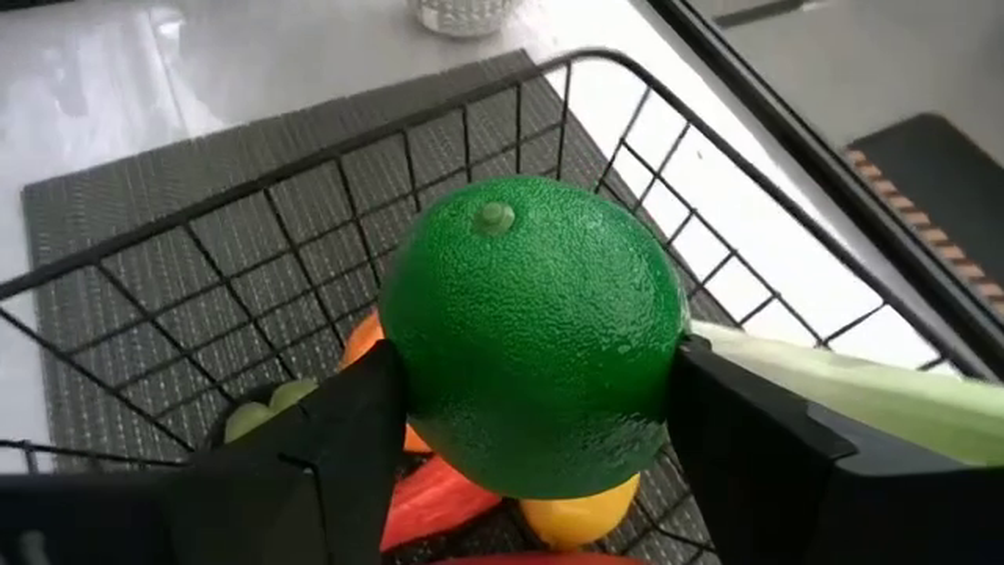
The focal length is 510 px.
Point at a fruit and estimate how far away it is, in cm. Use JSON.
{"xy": [535, 311], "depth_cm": 8.6}
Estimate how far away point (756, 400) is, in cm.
7.5
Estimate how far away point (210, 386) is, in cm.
25.5
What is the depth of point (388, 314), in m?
0.099
